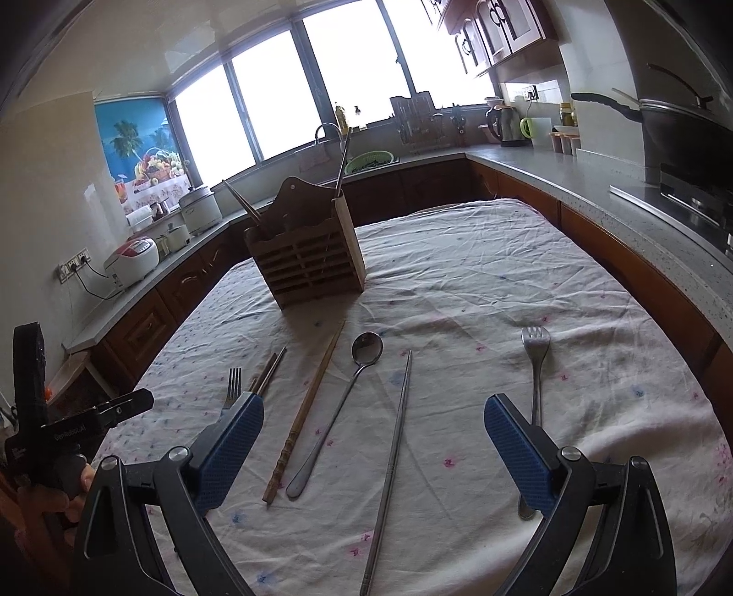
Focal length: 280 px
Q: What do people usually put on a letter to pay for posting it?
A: A postage stamp
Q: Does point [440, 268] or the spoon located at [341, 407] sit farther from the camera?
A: I'd go with point [440, 268].
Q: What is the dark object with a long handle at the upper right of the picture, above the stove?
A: A wok
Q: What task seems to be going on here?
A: Sorting utensils on a table
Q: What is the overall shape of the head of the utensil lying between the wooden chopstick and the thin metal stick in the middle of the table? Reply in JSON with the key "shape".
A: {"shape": "round"}
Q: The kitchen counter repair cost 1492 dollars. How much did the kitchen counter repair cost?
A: 1492 dollars
